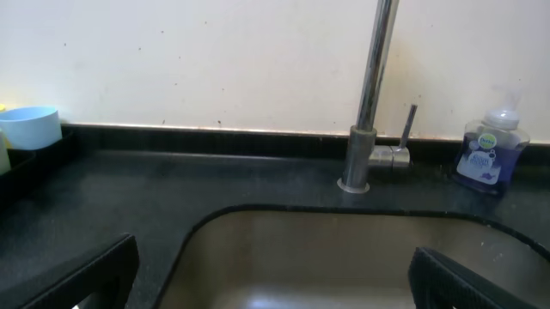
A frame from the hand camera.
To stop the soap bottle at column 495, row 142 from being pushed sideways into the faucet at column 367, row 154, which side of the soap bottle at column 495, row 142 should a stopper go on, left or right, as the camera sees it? left
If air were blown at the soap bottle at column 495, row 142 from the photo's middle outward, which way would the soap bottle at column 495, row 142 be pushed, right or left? right
